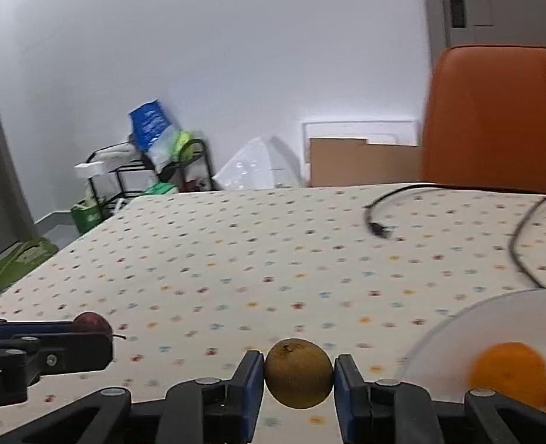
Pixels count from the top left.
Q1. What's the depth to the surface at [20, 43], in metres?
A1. 2.183 m

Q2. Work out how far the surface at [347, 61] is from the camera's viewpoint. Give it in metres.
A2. 1.608 m

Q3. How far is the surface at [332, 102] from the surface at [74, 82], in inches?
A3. 56.4 in

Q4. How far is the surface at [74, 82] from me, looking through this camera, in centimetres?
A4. 215.5 cm

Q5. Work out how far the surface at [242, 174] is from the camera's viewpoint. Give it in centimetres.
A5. 173.4 cm

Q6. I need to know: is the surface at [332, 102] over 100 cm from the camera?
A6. Yes

